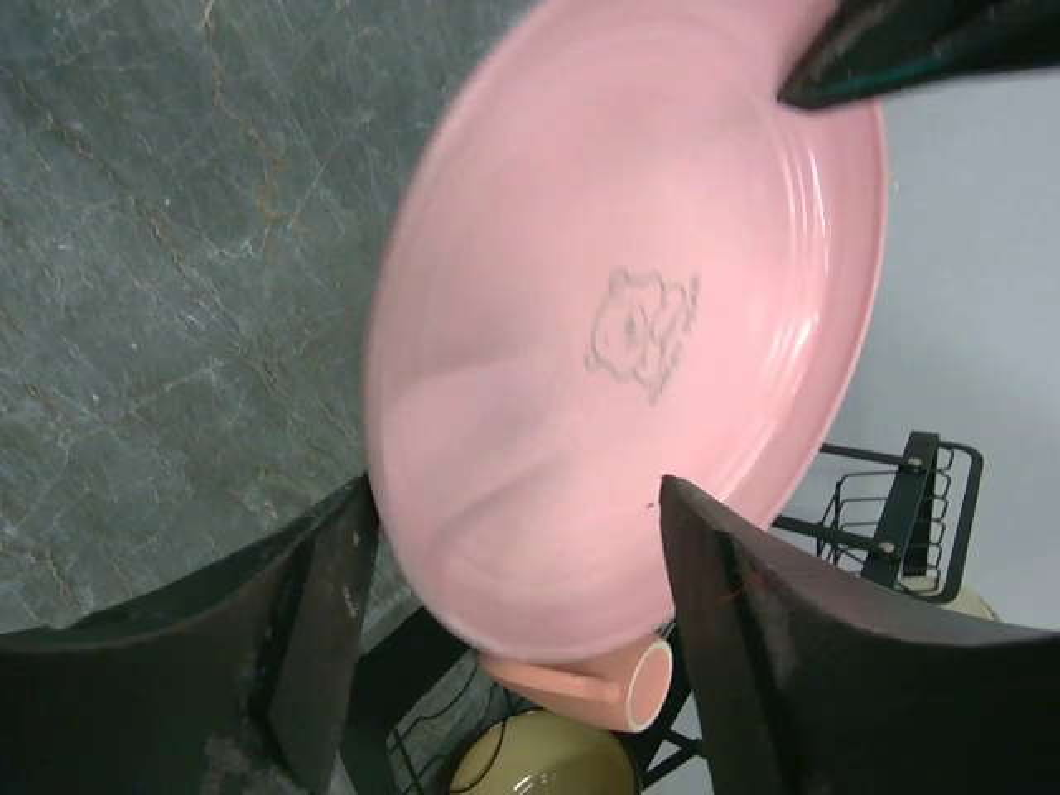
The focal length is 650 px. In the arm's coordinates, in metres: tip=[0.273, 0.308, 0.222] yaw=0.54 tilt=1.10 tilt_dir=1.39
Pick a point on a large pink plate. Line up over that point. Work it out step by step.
Large pink plate: pixel (626, 289)
Where the gripper would land: (453, 476)
Gap right in the image: about 0.057 m
Gap up in the image: about 0.046 m
Image right, in the arm's axes = (cos(yaw), sin(yaw)) = (cos(0.54), sin(0.54)) = (0.858, 0.514)
Image up, in the arm's axes = (-sin(yaw), cos(yaw)) = (-0.514, 0.858)
Move = gap right * image right + gap up * image up = 0.057 * (0.858, 0.514) + 0.046 * (-0.514, 0.858) = (0.025, 0.069) m
Goal = tip + move = (0.273, 0.308) + (0.025, 0.069) = (0.298, 0.377) m
Length of the move = sqrt(0.025^2 + 0.069^2) = 0.073 m
Lined up before moving (within 0.02 m)? 0.073 >= 0.02, so no
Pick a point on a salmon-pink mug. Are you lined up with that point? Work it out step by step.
Salmon-pink mug: pixel (613, 691)
Where the gripper would land: (453, 476)
Gap right in the image: about 0.203 m
Gap up in the image: about -0.185 m
Image right, in the arm's axes = (cos(yaw), sin(yaw)) = (cos(0.54), sin(0.54)) = (0.858, 0.514)
Image up, in the arm's axes = (-sin(yaw), cos(yaw)) = (-0.514, 0.858)
Move = gap right * image right + gap up * image up = 0.203 * (0.858, 0.514) + (-0.185) * (-0.514, 0.858) = (0.269, -0.054) m
Goal = tip + move = (0.273, 0.308) + (0.269, -0.054) = (0.542, 0.254) m
Length of the move = sqrt(0.269^2 + (-0.054)^2) = 0.274 m
Lined up (within 0.02 m)? 0.274 >= 0.02, so no
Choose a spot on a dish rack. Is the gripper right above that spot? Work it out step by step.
Dish rack: pixel (891, 525)
Where the gripper would land: (453, 476)
Gap right in the image: about 0.317 m
Gap up in the image: about -0.088 m
Image right, in the arm's axes = (cos(yaw), sin(yaw)) = (cos(0.54), sin(0.54)) = (0.858, 0.514)
Image up, in the arm's axes = (-sin(yaw), cos(yaw)) = (-0.514, 0.858)
Move = gap right * image right + gap up * image up = 0.317 * (0.858, 0.514) + (-0.088) * (-0.514, 0.858) = (0.317, 0.087) m
Goal = tip + move = (0.273, 0.308) + (0.317, 0.087) = (0.590, 0.395) m
Length of the move = sqrt(0.317^2 + 0.087^2) = 0.329 m
Lined up (within 0.02 m)? 0.329 >= 0.02, so no
